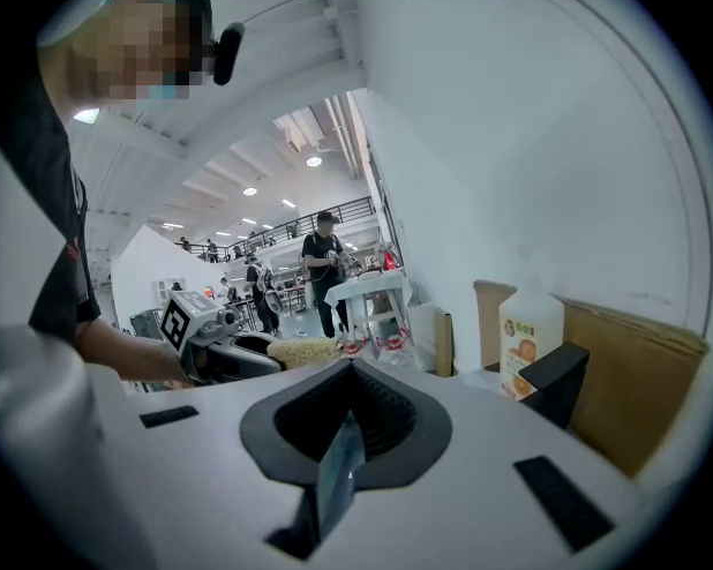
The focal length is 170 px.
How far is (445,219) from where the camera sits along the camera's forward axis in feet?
2.340

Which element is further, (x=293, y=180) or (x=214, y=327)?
(x=293, y=180)

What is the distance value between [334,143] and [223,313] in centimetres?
672.8

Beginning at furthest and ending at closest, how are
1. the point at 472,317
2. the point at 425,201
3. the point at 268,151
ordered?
the point at 268,151, the point at 425,201, the point at 472,317

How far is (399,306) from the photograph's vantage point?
4.596 feet

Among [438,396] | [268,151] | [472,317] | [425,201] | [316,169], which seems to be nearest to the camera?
[438,396]

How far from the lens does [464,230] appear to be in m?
0.574

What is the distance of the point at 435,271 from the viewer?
1.079m

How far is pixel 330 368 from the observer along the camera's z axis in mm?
94

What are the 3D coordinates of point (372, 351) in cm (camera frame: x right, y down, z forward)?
(10.2, 43.7, 110.7)

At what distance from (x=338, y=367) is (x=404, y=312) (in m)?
1.327

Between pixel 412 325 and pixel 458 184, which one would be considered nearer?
pixel 458 184

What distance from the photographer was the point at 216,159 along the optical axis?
3.868 metres

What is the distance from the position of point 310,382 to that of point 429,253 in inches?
46.64

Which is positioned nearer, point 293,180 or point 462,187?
point 462,187

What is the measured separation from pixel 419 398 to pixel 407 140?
3.981 feet

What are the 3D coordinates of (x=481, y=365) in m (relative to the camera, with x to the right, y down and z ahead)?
(0.503, 0.328, 0.585)

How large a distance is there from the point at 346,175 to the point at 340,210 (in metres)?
1.373

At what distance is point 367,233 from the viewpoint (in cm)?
647.2

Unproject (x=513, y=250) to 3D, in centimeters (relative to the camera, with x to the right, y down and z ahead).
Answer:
(38.9, -8.0, 33.9)

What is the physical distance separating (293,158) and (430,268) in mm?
6292

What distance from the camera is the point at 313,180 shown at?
5793mm

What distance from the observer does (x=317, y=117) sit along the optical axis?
381.3 cm
